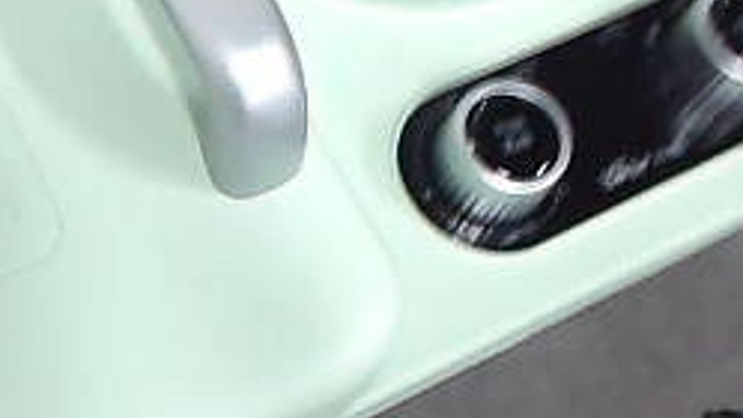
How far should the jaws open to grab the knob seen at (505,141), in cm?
Close to 3.7 centimetres.
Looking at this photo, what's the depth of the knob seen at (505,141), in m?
Around 0.355 metres.
